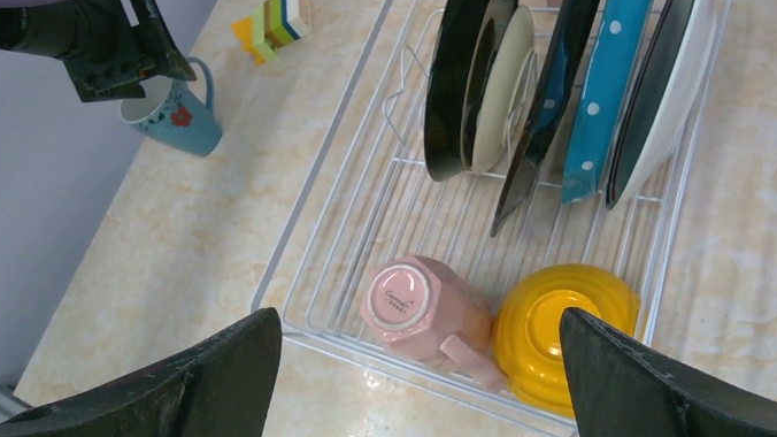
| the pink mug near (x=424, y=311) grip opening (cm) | 7 |
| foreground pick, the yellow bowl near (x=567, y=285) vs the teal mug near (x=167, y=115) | yellow bowl |
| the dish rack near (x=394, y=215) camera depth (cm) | 54 |
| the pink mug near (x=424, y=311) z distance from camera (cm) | 34 |
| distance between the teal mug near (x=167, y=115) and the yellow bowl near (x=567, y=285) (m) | 0.51 |
